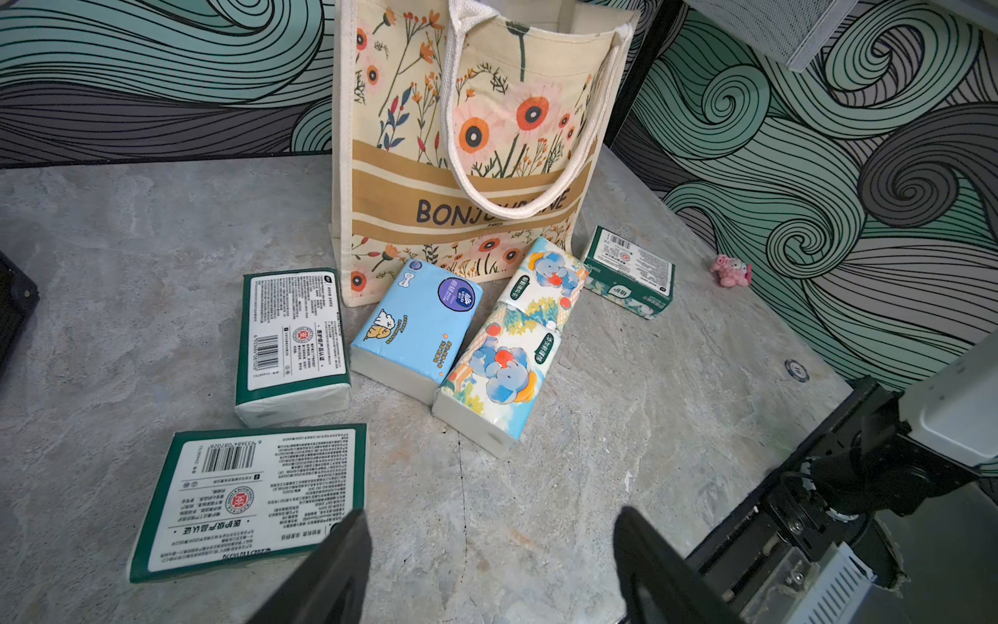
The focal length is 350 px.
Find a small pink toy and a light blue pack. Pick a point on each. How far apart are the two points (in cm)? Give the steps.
Small pink toy: pixel (733, 269), depth ≈ 65.8 cm
Light blue pack: pixel (407, 343), depth ≈ 35.6 cm
Gap across the image ≈ 55.3 cm
Depth gap = 65.8 - 35.6 = 30.2 cm
Total distance = √(gap across the image² + depth gap²) = √(55.3² + 30.2²) = 63.0 cm
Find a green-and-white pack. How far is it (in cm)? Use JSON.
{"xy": [254, 490], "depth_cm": 25.4}
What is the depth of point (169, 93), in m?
0.470
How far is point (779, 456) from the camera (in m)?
0.476
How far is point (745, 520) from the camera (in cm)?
41.2
